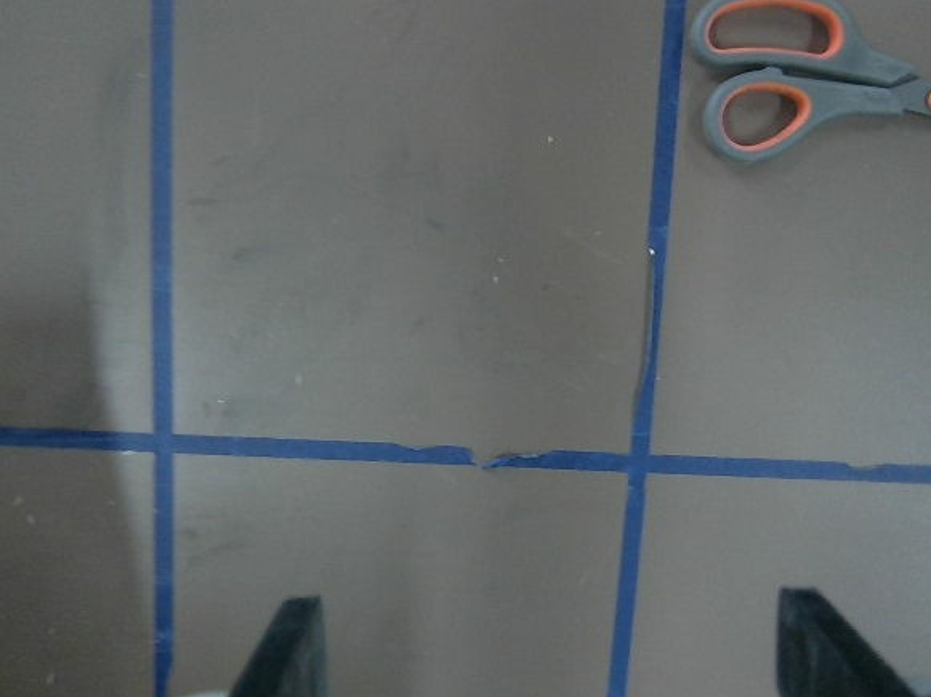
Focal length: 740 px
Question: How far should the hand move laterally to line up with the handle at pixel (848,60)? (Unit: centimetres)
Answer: Right 15.1 cm

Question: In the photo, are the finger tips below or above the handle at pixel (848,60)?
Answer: Below

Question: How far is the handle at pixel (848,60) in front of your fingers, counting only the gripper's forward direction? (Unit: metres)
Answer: 0.201 m

